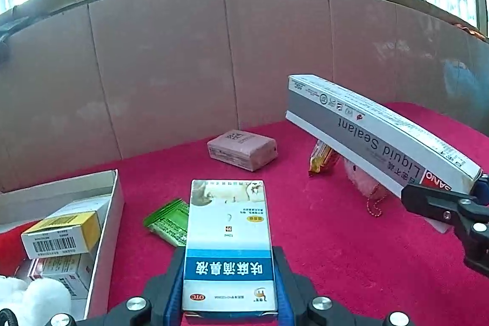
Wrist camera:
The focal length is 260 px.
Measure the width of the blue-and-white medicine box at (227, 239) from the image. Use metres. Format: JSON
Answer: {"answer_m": 0.035}
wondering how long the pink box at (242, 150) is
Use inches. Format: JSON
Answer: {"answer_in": 3.3}
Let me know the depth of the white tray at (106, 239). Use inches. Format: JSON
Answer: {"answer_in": 7.2}
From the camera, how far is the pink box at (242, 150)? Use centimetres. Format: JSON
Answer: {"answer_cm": 28.8}
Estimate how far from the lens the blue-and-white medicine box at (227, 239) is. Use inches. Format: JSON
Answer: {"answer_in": 4.2}
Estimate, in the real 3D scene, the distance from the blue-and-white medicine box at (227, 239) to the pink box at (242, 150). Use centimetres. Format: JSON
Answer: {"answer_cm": 19.3}
